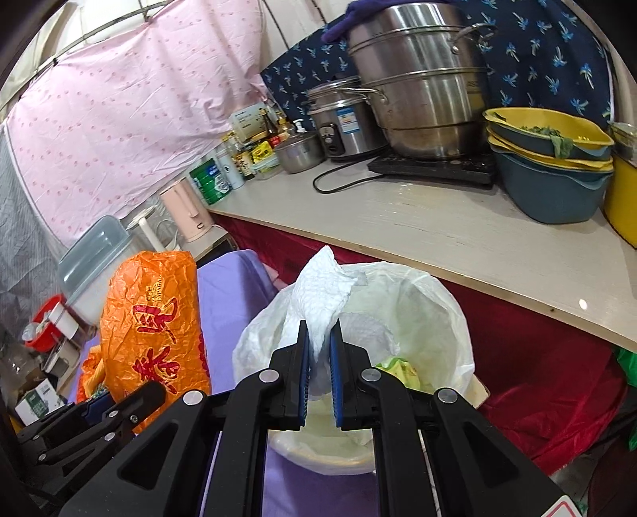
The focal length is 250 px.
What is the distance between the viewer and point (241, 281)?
0.497 m

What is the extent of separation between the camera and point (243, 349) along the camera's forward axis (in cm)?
27.8

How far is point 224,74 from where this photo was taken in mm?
864

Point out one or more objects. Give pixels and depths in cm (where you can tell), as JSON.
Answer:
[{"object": "tissue", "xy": [318, 295], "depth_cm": 12.7}, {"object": "white-lined bin", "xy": [429, 302], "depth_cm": 27.9}, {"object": "yellow-green packet", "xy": [399, 370]}]

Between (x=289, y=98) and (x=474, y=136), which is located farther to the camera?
(x=289, y=98)

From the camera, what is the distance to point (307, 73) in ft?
2.746

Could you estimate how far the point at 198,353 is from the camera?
149mm

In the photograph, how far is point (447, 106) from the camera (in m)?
0.320

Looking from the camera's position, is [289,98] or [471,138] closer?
[471,138]

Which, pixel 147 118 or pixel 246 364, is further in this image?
pixel 147 118

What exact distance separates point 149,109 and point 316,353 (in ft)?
3.990

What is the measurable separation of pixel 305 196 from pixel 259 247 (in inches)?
17.47

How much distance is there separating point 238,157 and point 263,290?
0.735 m

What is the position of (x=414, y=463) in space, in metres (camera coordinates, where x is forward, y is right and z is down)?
(0.041, 0.022, 0.045)

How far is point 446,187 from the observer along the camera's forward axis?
41.2 centimetres

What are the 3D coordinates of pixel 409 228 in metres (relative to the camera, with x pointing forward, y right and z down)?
(0.357, 0.136, -0.059)

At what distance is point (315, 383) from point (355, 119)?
27.17 inches

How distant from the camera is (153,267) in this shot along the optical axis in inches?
5.84
